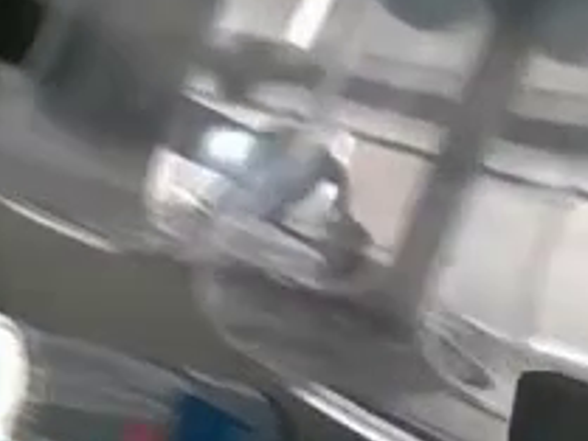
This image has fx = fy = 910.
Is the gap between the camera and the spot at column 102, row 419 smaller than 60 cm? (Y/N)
Y
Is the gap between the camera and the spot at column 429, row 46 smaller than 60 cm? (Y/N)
Y
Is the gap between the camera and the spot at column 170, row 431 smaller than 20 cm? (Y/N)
N
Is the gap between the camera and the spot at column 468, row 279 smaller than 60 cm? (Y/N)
Y
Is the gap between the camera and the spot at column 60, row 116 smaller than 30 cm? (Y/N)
N
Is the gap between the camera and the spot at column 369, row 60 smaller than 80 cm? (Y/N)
Y
